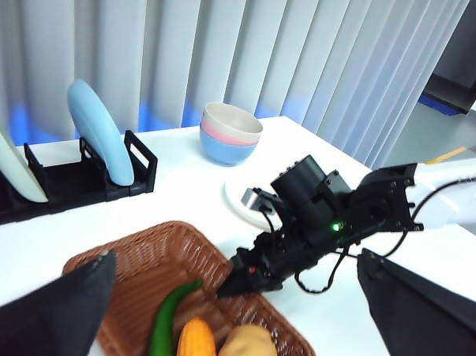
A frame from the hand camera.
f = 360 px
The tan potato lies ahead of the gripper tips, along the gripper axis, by 188 mm.
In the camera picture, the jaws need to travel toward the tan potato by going down.
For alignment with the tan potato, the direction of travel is right.
